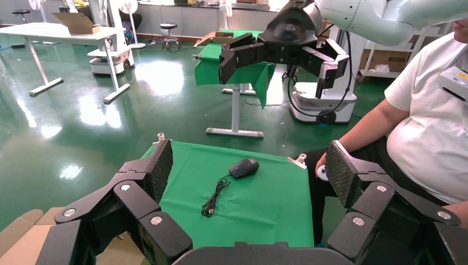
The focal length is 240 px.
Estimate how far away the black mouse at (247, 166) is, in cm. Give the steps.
Actual size ≈ 10.6 cm
Edge pixels: (230, 173), (258, 162)
Size in pixels = √((258 − 230)² + (173 − 162)²) = 30 px
Depth = focal length × actual size ÷ size in pixels = 240 × 10.6 ÷ 30 = 84.8 cm
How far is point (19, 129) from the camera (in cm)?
250.2
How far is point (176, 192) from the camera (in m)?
0.75
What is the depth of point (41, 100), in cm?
304.7
